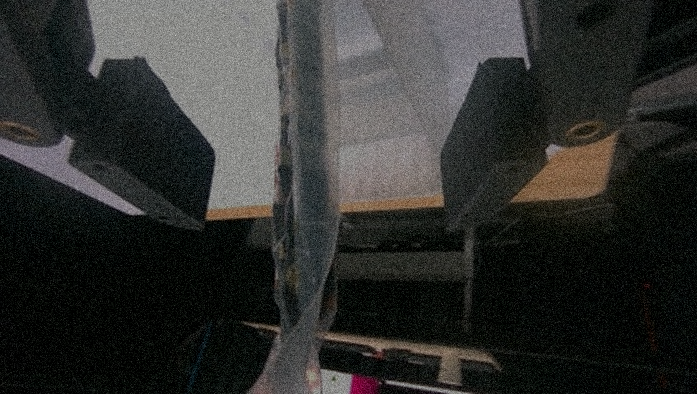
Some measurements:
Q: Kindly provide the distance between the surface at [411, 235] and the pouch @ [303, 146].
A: Estimated: 215.2 cm.
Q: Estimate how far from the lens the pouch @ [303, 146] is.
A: 8.4 cm or so.
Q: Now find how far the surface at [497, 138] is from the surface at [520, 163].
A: Roughly 0.7 cm in a straight line.
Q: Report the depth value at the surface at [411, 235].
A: Maybe 218.6 cm.
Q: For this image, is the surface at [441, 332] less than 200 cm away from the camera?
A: yep
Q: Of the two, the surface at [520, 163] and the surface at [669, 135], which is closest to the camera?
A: The surface at [520, 163] is the nearer one.
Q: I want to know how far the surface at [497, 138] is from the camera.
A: The surface at [497, 138] sits about 7.4 cm away.
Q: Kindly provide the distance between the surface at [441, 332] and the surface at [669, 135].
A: The distance is about 104.9 cm.
